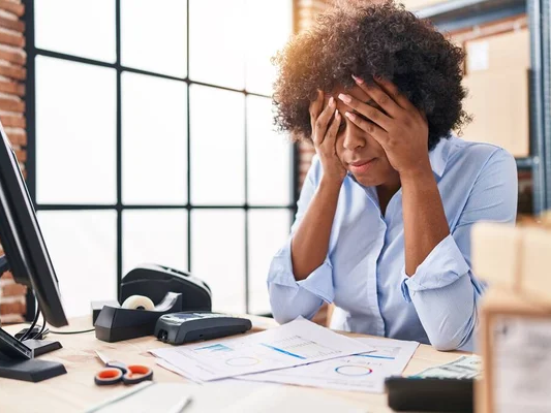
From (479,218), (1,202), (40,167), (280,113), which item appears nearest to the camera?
(1,202)

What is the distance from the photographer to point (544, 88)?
1.93 metres

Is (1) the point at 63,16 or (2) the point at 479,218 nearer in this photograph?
(2) the point at 479,218

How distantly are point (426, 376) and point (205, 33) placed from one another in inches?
85.4

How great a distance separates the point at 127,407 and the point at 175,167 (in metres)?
1.83

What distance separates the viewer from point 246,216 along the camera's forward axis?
2722 mm

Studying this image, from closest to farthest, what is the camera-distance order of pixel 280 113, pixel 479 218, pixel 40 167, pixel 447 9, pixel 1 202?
pixel 1 202
pixel 479 218
pixel 280 113
pixel 40 167
pixel 447 9

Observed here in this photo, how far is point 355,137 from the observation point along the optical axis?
1.18 metres

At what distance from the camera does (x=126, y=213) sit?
220cm

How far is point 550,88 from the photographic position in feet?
6.31

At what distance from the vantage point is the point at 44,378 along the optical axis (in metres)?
0.80

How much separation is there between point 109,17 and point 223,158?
2.67 feet

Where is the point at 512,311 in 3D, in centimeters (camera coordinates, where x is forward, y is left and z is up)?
(34, -15, -7)

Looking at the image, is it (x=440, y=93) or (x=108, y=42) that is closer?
(x=440, y=93)

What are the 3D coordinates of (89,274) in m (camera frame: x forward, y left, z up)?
(2.10, 0.72, -0.26)

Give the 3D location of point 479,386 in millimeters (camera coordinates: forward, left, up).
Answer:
(377, -145, -128)

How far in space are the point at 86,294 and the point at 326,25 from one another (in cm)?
142

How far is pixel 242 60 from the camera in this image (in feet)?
8.84

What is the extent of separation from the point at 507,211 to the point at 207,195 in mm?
1592

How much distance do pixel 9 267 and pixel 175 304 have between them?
401 mm

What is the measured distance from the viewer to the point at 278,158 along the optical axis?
293cm

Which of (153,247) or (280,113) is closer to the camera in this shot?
(280,113)

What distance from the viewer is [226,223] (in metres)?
2.62
